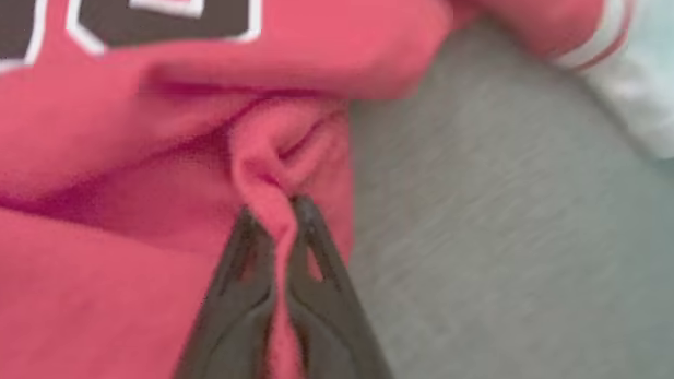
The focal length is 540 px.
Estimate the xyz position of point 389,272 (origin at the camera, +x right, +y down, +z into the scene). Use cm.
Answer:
(1.5, 2.4, 15.9)

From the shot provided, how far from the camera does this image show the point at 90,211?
11.5cm

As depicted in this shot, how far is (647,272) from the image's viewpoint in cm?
21.2

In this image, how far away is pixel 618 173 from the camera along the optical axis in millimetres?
226

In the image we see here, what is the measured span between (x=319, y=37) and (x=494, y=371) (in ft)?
0.359

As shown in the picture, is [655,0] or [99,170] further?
[655,0]

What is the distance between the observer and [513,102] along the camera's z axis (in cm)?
21.2

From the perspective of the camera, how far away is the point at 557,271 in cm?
18.9

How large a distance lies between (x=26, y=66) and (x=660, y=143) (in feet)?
0.777

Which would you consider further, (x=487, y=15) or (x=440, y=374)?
(x=487, y=15)

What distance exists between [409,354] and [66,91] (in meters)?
0.111

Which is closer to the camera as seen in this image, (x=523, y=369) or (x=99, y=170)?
(x=99, y=170)

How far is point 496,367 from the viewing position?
0.540ft

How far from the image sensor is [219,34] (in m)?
0.120

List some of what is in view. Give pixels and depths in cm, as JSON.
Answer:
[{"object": "garment", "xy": [16, 79], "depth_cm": 10.5}]

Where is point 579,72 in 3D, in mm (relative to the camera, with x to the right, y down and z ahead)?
(101, -49, 234)

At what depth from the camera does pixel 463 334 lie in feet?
0.533
